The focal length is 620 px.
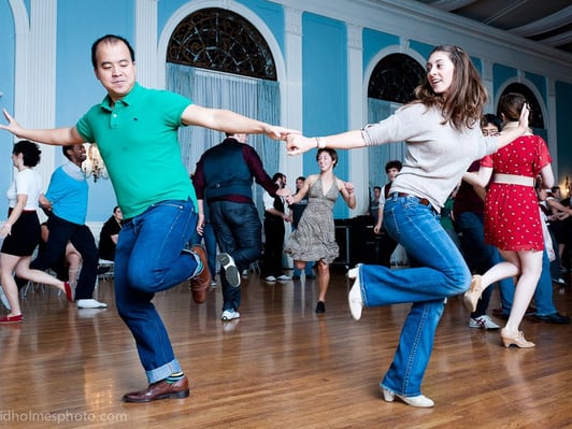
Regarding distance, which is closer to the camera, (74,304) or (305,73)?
(74,304)

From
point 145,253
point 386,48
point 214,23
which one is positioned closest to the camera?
point 145,253

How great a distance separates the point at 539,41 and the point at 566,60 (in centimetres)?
137

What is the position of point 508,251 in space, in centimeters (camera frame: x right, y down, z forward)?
(126, 21, 352)

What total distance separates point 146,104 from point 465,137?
1.15m

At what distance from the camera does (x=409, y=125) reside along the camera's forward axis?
2167mm

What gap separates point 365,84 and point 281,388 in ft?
31.5

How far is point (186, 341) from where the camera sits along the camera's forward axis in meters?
3.47

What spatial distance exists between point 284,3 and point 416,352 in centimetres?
894

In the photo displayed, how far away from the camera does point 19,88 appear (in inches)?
306

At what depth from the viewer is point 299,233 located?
4822mm

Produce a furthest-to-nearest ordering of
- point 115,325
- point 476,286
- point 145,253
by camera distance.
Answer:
point 115,325 > point 476,286 > point 145,253

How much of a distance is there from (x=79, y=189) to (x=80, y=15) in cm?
452

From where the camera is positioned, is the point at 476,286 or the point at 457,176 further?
the point at 476,286

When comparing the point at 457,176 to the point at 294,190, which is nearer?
the point at 457,176

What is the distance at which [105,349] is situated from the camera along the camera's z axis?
3246 millimetres

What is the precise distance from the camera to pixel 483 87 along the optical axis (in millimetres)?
2256

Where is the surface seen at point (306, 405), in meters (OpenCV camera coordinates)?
(0.07, 0.67, 2.15)

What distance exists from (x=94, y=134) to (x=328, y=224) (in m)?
2.74

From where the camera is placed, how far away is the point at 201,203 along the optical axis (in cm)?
460

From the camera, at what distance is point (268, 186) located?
4237mm

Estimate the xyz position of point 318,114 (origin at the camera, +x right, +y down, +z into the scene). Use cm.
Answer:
(57, -173, 1069)

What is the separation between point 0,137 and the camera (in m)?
7.72
